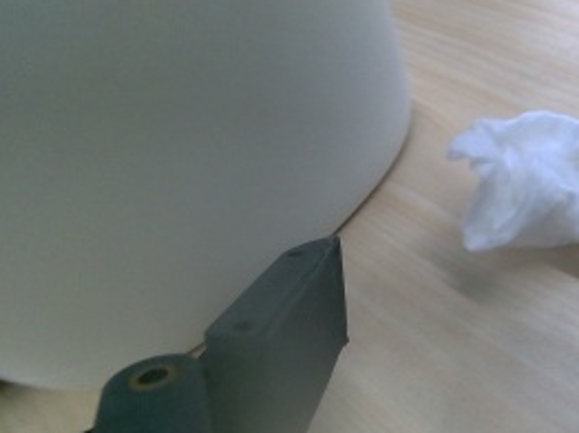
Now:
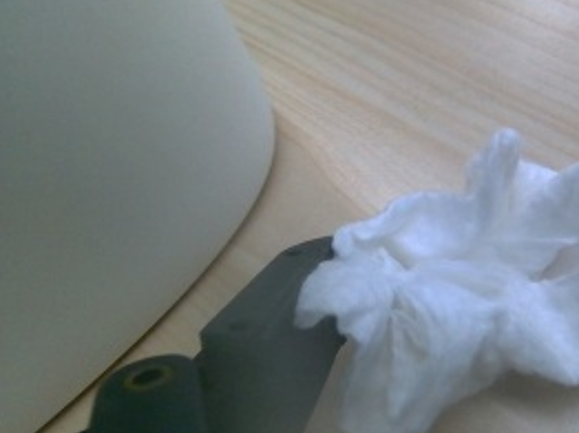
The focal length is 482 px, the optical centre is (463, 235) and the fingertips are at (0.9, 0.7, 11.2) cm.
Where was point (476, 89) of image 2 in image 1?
[554, 74]
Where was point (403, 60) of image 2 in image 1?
[497, 58]
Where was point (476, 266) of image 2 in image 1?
[570, 166]
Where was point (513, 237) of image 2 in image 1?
out of view
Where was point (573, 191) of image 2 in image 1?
out of view
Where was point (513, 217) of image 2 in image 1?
out of view
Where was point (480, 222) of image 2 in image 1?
out of view
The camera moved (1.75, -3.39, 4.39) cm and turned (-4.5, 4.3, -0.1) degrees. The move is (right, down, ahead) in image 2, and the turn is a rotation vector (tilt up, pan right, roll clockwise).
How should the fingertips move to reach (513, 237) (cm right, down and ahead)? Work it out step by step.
In image 1: out of view, so can't triangulate
Depth by eye ≈ 10.2 cm
Right of the camera = (x − centre x) × depth / focal length = (513 − 463) × 10.2 / 482 = 1.1 cm
Down from the camera = (y − centre y) × depth / focal length = (237 − 235) × 10.2 / 482 = 0.0 cm
Offset = (right, down, depth) − fingertips = (1.1, 0.0, 10.2) − (0.9, 0.7, 11.2) = (0.2, -0.7, -1.0) cm
Between the fingers? yes
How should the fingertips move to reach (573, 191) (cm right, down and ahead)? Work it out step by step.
In image 1: out of view, so can't triangulate
Depth by eye ≈ 10.1 cm
Right of the camera = (x − centre x) × depth / focal length = (573 − 463) × 10.1 / 482 = 2.3 cm
Down from the camera = (y − centre y) × depth / focal length = (191 − 235) × 10.1 / 482 = -0.9 cm
Offset = (right, down, depth) − fingertips = (2.3, -0.9, 10.1) − (0.9, 0.7, 11.2) = (1.4, -1.6, -1.1) cm
Between the fingers? no
